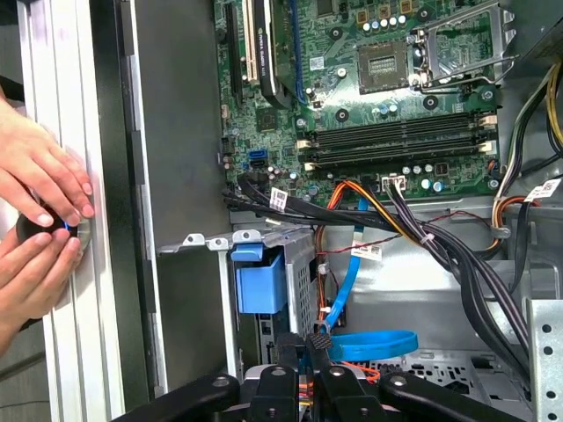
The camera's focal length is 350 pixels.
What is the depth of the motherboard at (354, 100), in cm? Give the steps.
True size: about 24.5 cm
Endpoints: (221, 103), (497, 97)
Apparent size = sqrt((497 - 221)^2 + (103 - 97)^2) = 276 px
Depth = focal length * true size / apparent size = 350 * 24.5 / 276 = 31.1 cm
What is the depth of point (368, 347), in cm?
17.0
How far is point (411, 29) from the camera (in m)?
0.29
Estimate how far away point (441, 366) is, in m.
0.30
